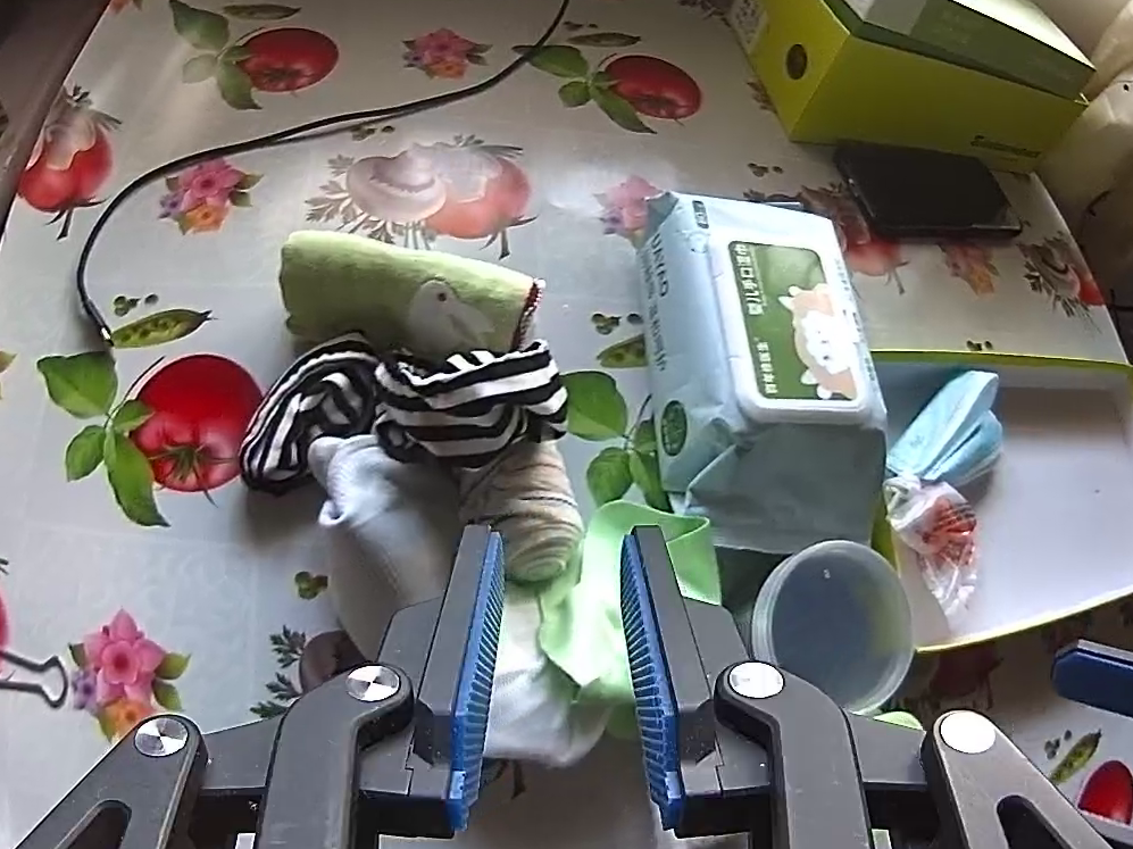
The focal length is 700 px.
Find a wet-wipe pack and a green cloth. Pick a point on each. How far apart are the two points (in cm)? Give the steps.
Wet-wipe pack: at (771, 415), depth ≈ 26.5 cm
Green cloth: at (341, 282), depth ≈ 27.9 cm
Gap across the image ≈ 18.2 cm
Depth gap = 27.9 - 26.5 = 1.4 cm
Distance = √(gap across the image² + depth gap²) = √(18.2² + 1.4²) = 18.3 cm
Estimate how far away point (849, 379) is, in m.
0.278
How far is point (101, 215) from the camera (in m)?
0.318
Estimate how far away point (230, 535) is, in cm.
27.0
